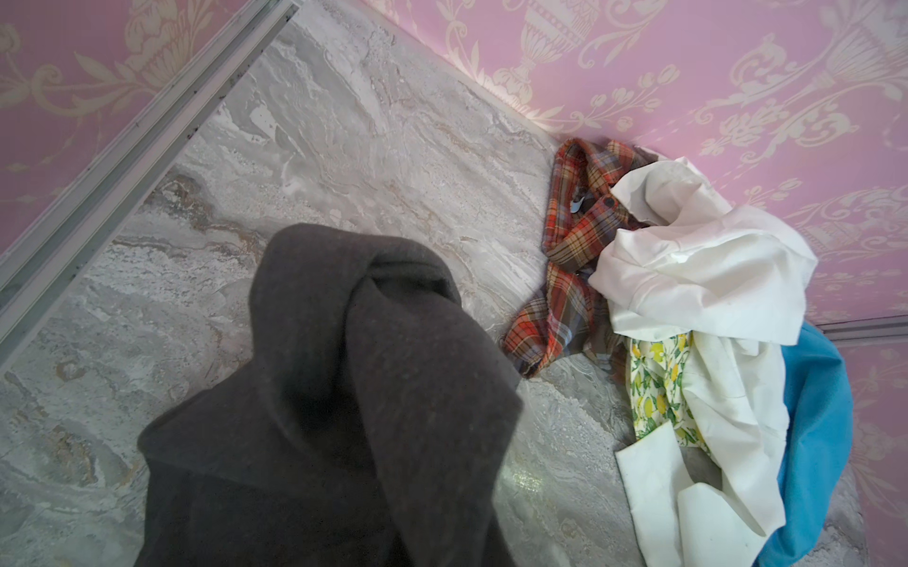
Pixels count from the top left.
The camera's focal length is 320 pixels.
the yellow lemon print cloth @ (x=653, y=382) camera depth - 16.1 in
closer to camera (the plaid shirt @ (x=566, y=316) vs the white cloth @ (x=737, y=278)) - the white cloth
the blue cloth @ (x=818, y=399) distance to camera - 16.1 in
